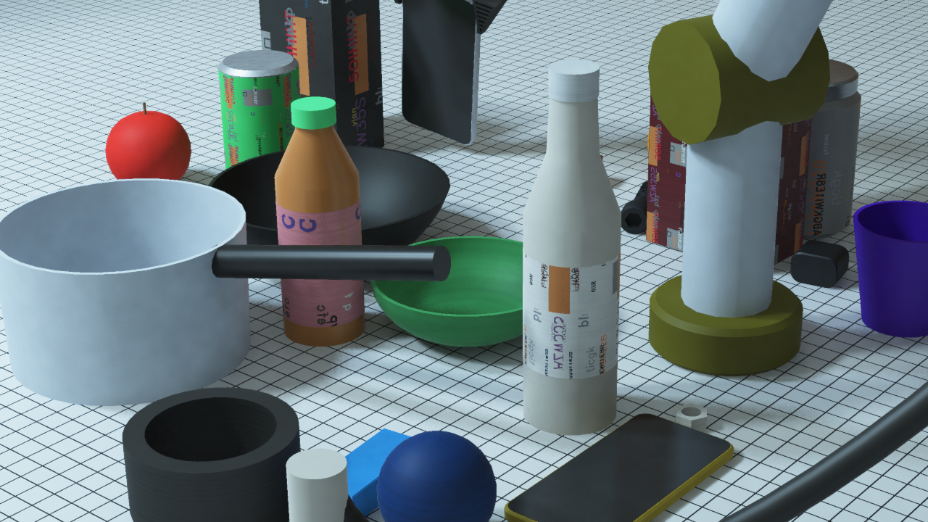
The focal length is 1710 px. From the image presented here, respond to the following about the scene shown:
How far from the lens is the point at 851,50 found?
1826mm

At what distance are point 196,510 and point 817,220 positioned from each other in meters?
0.603

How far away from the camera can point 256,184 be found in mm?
1377

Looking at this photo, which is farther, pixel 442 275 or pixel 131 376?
pixel 131 376

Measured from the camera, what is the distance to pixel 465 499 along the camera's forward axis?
0.918m

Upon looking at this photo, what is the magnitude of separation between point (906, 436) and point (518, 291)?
24.59 inches

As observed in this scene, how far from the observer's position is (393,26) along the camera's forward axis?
193.6cm

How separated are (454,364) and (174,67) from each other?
75.7 centimetres

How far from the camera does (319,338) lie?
1188 millimetres

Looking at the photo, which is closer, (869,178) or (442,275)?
(442,275)

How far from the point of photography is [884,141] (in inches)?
61.52

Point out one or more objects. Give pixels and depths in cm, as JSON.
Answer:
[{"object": "pot", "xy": [156, 307], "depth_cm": 109.3}, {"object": "nut", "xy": [692, 416], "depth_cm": 108.4}]

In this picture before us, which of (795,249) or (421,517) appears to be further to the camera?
(795,249)

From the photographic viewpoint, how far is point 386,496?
3.046 feet

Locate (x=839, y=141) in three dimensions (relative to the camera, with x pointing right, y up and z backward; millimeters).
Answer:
(290, 92, -1320)

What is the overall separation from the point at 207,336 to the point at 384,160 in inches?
12.52

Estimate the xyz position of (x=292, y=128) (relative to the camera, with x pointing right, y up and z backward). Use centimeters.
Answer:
(-14.1, 10.9, -140.6)

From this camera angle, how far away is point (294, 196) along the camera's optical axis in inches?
45.22
